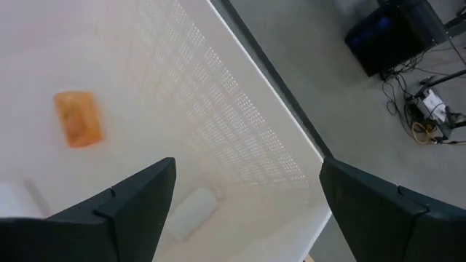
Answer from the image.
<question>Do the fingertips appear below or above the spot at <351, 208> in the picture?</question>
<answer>above</answer>
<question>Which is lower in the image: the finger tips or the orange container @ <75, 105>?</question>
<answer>the finger tips</answer>
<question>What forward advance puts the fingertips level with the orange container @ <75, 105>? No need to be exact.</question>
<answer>approximately 8 inches</answer>
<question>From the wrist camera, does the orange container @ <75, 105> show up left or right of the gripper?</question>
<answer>left</answer>
